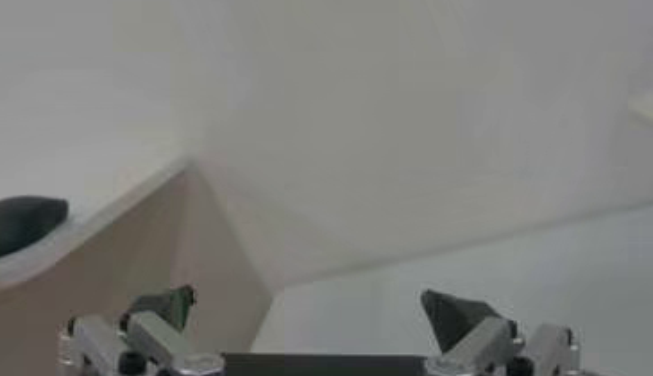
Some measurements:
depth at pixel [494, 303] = 59.3 cm
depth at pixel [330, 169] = 72.1 cm
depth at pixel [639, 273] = 56.6 cm
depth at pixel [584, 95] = 66.0 cm
